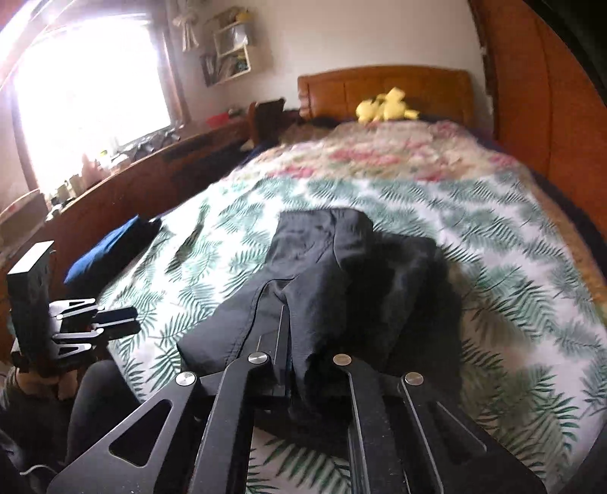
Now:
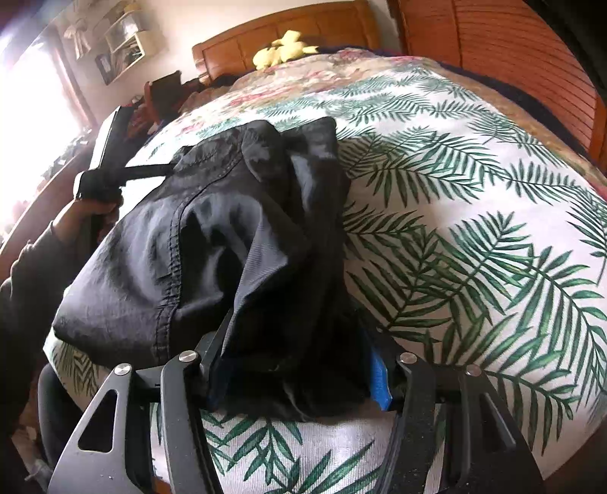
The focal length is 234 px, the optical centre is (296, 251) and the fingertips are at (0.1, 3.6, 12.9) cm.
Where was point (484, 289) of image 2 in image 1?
[519, 413]
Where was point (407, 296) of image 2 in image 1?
[481, 410]
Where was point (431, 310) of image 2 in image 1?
[490, 420]
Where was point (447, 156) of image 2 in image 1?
[526, 305]
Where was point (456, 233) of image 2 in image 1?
[516, 375]
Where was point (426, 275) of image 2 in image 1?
[494, 399]
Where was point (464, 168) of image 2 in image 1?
[535, 320]
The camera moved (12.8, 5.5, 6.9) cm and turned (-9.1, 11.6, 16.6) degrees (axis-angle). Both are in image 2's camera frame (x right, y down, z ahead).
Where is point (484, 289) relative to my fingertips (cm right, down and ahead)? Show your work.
In image 1: (519, 413)
Lens distortion: too large to triangulate
Depth ≈ 11.0 cm
Right of the camera ≈ 11.8 cm
Down from the camera ≈ 2.4 cm
Offset = (right, down, depth) - fingertips = (11.8, 2.4, 11.0) - (0.1, 3.6, 12.9) = (11.7, -1.2, -1.9) cm
Is that point where the fingertips would close? no
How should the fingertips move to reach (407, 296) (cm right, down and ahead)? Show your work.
In image 1: (481, 410)
Lens distortion: too large to triangulate
Depth ≈ 13.5 cm
Right of the camera ≈ 7.1 cm
Down from the camera ≈ 2.9 cm
Offset = (right, down, depth) - fingertips = (7.1, 2.9, 13.5) - (0.1, 3.6, 12.9) = (7.0, -0.7, 0.6) cm
Is that point where the fingertips would close? no
